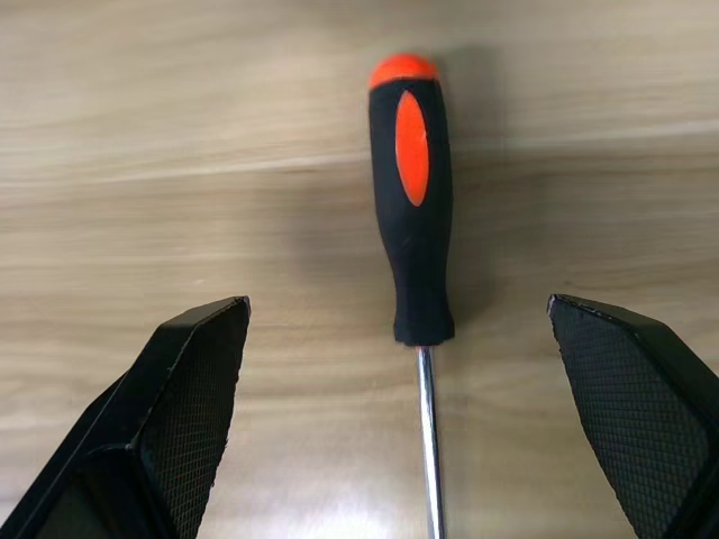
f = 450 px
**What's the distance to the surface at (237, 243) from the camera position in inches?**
5.8 inches

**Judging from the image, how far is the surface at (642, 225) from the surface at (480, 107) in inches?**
2.5 inches

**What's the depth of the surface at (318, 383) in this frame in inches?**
5.6 inches

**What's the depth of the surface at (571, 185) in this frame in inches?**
5.5 inches

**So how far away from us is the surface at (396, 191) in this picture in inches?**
5.1 inches

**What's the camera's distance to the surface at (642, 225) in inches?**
5.4 inches

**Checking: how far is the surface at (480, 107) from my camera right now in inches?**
5.7 inches

